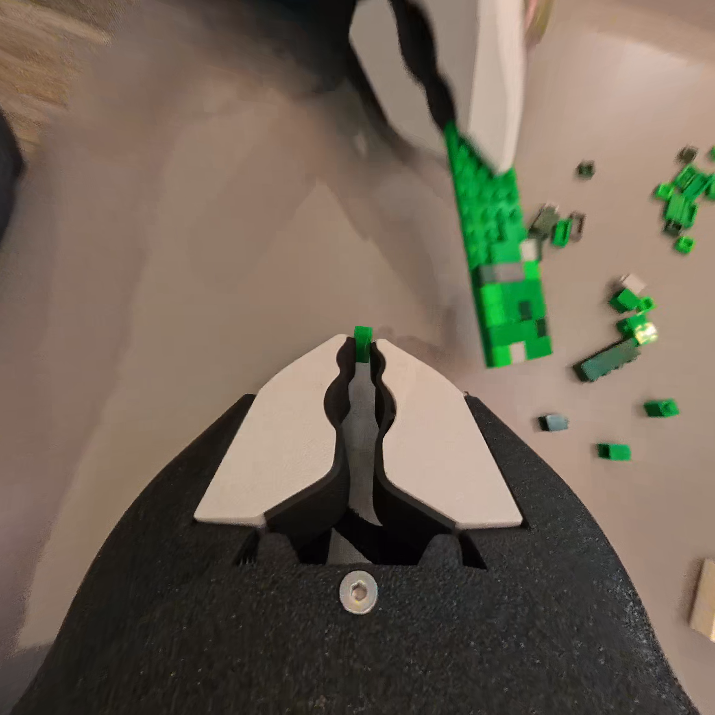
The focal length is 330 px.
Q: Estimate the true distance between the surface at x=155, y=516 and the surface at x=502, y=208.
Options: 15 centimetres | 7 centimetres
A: 15 centimetres
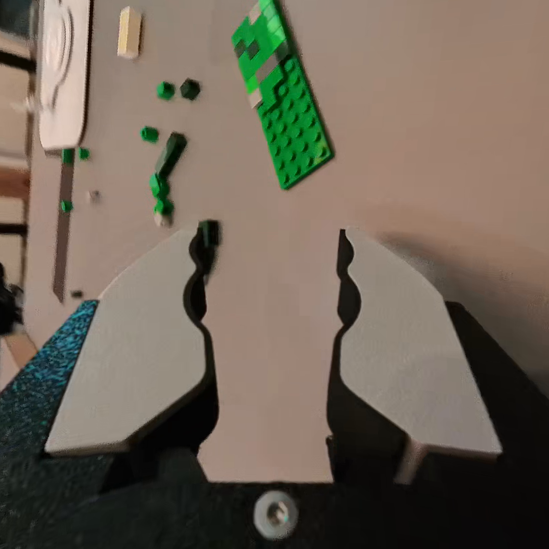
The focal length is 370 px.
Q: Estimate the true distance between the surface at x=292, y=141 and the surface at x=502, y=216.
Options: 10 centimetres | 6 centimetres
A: 10 centimetres
